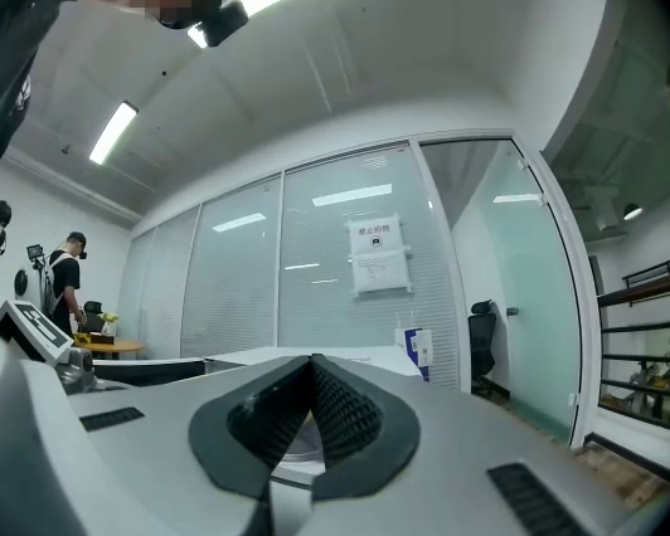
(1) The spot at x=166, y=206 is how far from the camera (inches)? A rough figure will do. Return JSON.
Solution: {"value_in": 80}
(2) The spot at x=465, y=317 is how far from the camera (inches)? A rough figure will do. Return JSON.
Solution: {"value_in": 36}
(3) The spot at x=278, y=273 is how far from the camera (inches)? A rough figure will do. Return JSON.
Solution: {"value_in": 50}
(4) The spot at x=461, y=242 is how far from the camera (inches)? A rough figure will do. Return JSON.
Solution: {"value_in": 48}
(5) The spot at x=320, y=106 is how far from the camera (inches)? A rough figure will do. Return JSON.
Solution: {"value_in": 65}
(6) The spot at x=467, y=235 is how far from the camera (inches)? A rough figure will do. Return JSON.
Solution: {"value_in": 48}
